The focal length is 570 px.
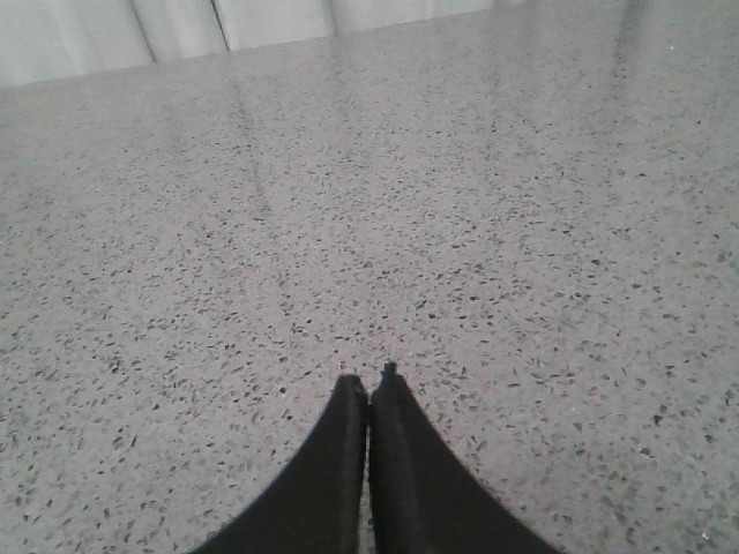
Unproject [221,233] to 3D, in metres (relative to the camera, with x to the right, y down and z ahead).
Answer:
(-0.070, -0.010, 0.269)

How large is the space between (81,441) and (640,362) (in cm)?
17.1

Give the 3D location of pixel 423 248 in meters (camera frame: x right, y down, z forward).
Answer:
(0.022, -0.002, 0.236)

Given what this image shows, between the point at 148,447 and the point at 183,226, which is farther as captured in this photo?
the point at 183,226

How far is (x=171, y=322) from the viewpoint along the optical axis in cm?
21.8

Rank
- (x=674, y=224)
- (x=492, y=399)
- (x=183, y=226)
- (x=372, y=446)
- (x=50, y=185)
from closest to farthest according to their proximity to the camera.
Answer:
1. (x=372, y=446)
2. (x=492, y=399)
3. (x=674, y=224)
4. (x=183, y=226)
5. (x=50, y=185)

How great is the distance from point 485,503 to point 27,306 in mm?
232

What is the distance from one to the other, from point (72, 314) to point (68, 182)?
0.14 meters

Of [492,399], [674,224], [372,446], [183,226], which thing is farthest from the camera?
[183,226]

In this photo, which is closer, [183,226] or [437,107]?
[183,226]

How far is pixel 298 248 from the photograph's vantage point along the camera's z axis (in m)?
0.25

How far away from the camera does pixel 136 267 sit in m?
0.26

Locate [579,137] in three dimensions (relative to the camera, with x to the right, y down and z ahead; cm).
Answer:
(10.9, -6.1, 29.9)

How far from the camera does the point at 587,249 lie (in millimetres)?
220

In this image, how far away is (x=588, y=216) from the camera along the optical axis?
238mm

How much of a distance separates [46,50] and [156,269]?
39.2cm

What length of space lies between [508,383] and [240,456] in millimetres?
81

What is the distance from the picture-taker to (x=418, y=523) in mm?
67

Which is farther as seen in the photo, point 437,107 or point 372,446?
point 437,107

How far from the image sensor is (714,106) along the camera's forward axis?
308 mm

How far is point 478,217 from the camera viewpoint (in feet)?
0.82

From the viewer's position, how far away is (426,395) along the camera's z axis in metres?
0.17

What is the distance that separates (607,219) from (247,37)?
0.42m
